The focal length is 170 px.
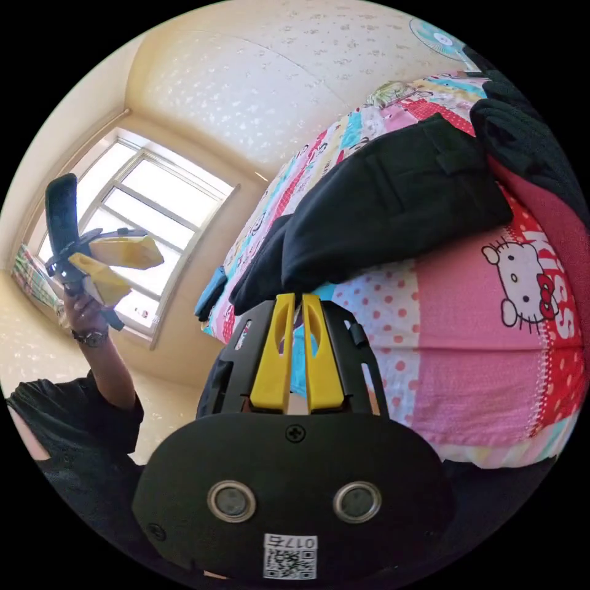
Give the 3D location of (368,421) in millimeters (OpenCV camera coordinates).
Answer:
(24, 40, 45)

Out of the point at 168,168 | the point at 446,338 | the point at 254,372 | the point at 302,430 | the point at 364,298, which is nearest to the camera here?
the point at 302,430

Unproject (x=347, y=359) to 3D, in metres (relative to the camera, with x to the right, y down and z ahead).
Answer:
(0.024, 0.027, 0.073)

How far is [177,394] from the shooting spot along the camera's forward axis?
45.64 inches

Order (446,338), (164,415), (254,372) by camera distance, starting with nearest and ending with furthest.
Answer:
(254,372) < (446,338) < (164,415)

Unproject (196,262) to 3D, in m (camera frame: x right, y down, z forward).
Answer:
(-0.918, -0.352, 1.425)

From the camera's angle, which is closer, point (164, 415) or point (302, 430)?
point (302, 430)

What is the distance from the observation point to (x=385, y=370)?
0.13 metres

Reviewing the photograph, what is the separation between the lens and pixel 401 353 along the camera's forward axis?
0.12 metres

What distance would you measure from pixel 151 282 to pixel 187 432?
186.3 centimetres

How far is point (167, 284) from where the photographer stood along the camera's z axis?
1.35 meters

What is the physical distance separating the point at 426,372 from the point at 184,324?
168.2 cm

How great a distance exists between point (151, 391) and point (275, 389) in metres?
1.63

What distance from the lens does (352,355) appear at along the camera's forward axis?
0.244 ft

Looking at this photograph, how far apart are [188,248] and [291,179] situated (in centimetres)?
120.1

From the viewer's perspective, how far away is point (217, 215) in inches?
59.22

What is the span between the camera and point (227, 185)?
1533 mm

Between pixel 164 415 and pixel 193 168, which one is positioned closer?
pixel 164 415

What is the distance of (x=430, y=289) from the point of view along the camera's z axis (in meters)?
0.12

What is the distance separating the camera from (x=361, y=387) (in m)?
0.06

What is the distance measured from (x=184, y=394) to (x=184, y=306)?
795 millimetres

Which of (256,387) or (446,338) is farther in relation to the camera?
(446,338)

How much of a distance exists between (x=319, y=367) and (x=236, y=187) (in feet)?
6.66
